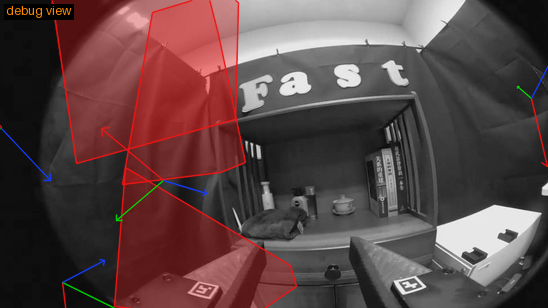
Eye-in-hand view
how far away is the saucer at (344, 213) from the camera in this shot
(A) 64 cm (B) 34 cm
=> A
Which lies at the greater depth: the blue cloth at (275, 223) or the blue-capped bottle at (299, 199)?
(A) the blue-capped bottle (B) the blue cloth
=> A
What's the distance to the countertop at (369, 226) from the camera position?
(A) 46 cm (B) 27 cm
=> A
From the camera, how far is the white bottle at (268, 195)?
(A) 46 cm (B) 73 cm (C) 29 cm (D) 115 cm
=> B
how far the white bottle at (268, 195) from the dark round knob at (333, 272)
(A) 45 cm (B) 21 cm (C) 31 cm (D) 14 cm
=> A
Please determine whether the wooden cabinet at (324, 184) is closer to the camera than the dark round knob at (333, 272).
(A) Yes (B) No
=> B
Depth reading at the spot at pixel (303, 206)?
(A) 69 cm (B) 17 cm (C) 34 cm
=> A
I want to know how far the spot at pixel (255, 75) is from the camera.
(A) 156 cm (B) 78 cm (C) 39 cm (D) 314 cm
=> A
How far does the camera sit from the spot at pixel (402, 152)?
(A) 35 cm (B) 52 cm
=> B
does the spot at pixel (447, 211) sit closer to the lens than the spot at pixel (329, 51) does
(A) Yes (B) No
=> A
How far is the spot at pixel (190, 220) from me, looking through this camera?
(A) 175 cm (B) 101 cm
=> B
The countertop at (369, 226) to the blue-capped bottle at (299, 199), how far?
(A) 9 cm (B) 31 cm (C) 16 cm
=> B
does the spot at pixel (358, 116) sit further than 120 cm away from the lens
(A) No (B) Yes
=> A
